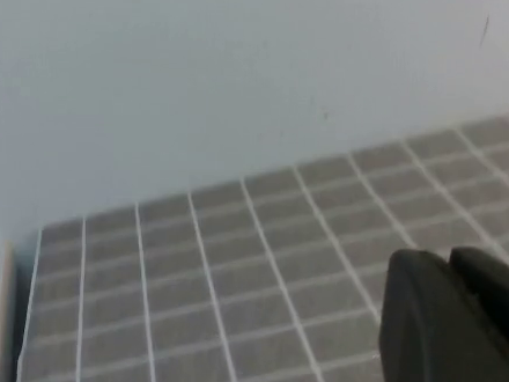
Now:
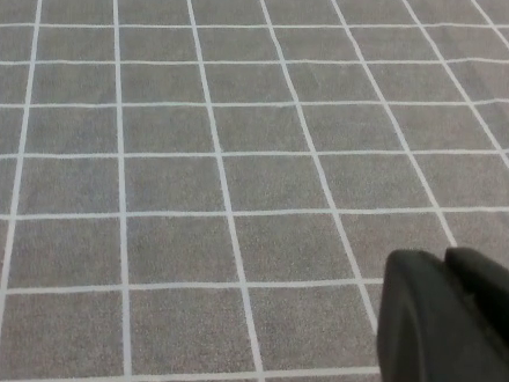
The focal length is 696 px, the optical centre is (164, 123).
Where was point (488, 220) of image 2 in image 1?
out of view
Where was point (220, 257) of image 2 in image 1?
out of view
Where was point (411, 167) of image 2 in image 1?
out of view
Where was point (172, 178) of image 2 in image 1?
out of view
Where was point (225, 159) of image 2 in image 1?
out of view
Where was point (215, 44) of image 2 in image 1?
[305, 306]
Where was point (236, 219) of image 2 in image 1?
out of view
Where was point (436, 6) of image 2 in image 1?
[500, 217]
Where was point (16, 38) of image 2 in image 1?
[131, 340]
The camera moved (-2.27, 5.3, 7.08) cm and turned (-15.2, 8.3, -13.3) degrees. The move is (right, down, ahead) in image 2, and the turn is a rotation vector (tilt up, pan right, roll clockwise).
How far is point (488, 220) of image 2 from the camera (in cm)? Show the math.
In image 1: out of view, so can't triangulate
Depth by eye ≈ 33.1 cm
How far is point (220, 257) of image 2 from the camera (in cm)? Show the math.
In image 1: out of view, so can't triangulate
Depth by eye ≈ 30.1 cm
